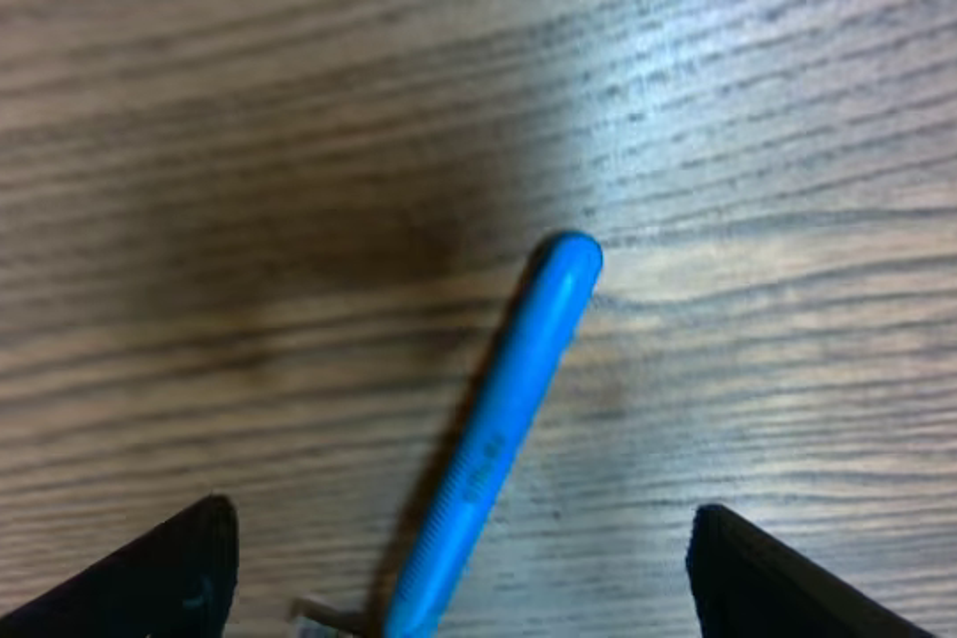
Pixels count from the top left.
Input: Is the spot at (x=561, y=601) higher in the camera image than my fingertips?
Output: No.
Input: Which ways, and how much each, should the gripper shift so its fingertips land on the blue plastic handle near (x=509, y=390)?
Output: Expressed in the hand's own frame, the displacement to the blue plastic handle near (x=509, y=390) is 0.3 in right, 0.4 in up and 0.9 in forward.
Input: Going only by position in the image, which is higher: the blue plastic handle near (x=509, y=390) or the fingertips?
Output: The blue plastic handle near (x=509, y=390) is higher in the image.
